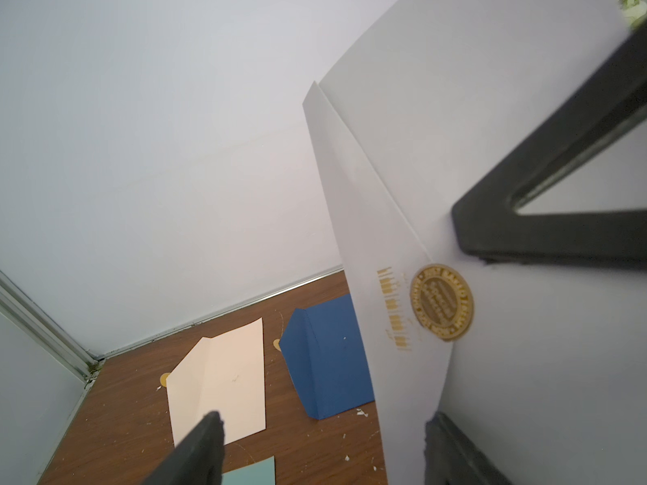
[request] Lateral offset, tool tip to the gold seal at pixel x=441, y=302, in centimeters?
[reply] right: 3.6 cm
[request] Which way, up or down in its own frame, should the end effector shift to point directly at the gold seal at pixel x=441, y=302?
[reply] up
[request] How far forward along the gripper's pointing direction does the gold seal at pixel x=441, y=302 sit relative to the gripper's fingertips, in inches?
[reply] 0.3 in
